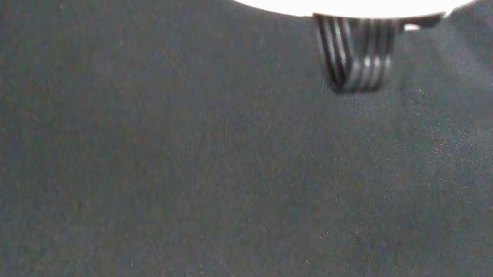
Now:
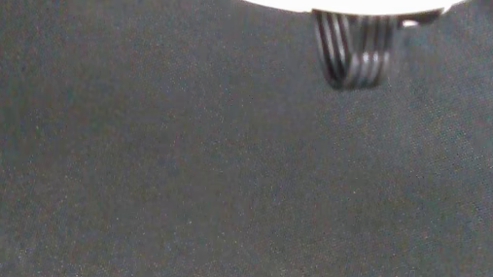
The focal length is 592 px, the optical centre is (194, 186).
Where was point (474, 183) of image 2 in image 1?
[470, 219]
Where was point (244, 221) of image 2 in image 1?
[252, 262]
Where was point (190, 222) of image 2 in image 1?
[201, 265]
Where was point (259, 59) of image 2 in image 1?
[262, 108]
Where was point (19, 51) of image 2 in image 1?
[34, 109]
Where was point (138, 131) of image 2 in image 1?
[149, 180]
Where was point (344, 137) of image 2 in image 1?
[345, 179]
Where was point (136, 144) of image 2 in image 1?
[148, 192]
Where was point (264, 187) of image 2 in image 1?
[270, 229]
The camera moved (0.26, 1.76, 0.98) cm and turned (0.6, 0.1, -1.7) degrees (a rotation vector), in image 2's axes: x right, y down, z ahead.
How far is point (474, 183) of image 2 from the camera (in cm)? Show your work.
In image 1: (470, 219)
Lens distortion: small
Without the rotation = (470, 219) rotated by (-0.6, -0.1, 1.7) degrees = (468, 233)
Parallax in y = 233 - 183 = 50 px
Pixels from centre = 233 - 186 = 47 px
Depth = (focal length * move down - pixels from centre * move ahead) / parallax = (592 * 1.76 - 47 * 0.98) / 50 = (1041.92 - 46.06) / 50 = 995.86 / 50 = 19.9 cm
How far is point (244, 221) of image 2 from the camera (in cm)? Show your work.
In image 1: (252, 262)
Lens distortion: small
Without the rotation = (252, 262) rotated by (-0.6, -0.1, 1.7) degrees = (249, 270)
Parallax in y = 270 - 221 = 49 px
Pixels from centre = 270 - 186 = 84 px
Depth = (focal length * move down - pixels from centre * move ahead) / parallax = (592 * 1.76 - 84 * 0.98) / 49 = (1041.92 - 82.32) / 49 = 959.6 / 49 = 19.6 cm
